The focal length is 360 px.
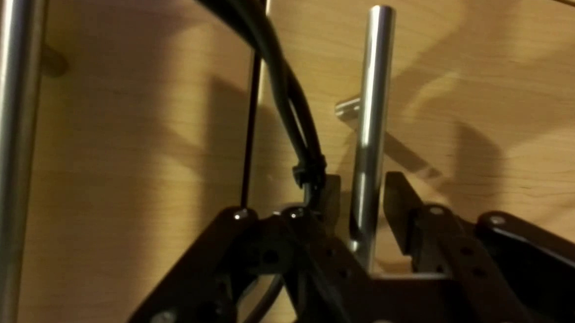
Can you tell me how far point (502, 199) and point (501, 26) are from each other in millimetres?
111

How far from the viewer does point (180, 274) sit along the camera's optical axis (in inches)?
3.75

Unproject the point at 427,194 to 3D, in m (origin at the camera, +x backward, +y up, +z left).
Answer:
(-0.206, -0.019, -0.080)

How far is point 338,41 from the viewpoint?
0.605 feet

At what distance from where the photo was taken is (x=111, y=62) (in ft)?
0.488

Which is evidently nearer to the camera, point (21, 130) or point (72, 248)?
point (21, 130)

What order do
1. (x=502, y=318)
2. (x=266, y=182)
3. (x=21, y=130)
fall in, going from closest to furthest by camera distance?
(x=502, y=318) < (x=21, y=130) < (x=266, y=182)

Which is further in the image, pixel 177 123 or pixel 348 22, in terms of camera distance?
pixel 348 22

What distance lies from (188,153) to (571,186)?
0.858 ft

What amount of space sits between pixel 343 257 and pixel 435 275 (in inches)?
1.06

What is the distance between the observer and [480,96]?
0.221 meters

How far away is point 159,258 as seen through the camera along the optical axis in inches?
6.06

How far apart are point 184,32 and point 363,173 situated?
0.099 meters

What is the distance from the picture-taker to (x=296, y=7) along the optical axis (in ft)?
0.581

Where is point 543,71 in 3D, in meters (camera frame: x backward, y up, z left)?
(-0.241, 0.061, -0.174)

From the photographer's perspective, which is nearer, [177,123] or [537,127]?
[177,123]

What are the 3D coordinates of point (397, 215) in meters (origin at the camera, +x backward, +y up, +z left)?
(-0.147, -0.022, -0.045)

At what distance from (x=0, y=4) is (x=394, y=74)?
177 millimetres

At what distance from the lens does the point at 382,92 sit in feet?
0.493

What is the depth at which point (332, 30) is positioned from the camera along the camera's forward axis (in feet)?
0.601

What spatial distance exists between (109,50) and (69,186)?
5.7 cm

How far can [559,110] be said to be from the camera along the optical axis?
246mm

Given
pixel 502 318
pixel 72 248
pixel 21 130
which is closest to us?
pixel 502 318
